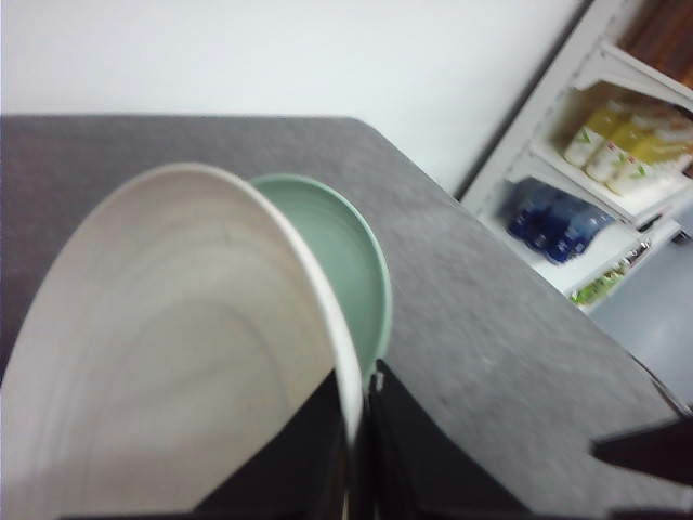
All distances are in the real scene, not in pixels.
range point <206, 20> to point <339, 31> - 239 mm
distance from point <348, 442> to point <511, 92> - 1391 mm
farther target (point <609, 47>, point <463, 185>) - point <463, 185>
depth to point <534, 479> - 498 mm
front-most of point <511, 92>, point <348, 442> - point <348, 442>
